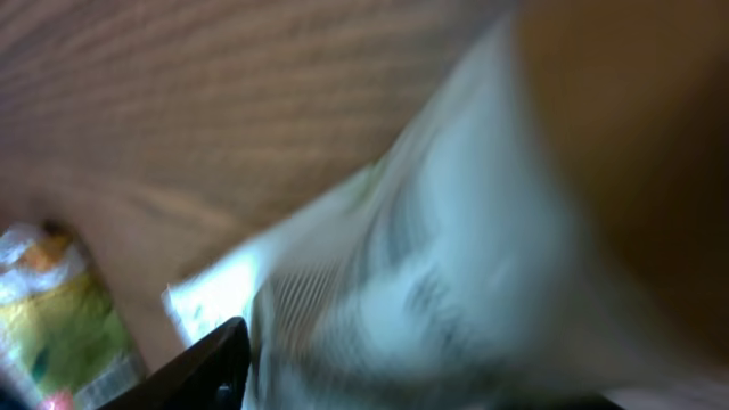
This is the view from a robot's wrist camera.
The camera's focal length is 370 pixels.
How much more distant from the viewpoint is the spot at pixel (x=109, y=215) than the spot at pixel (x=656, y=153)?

roughly 4.8 inches

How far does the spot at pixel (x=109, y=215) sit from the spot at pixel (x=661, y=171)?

roughly 8.7 inches

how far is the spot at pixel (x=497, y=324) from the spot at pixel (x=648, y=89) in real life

roughly 2.1 inches

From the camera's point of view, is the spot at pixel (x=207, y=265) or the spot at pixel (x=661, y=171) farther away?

the spot at pixel (x=207, y=265)

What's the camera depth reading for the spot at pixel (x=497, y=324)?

roughly 3.2 inches

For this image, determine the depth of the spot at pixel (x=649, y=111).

roughly 2.6 inches

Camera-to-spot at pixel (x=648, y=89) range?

roughly 2.5 inches

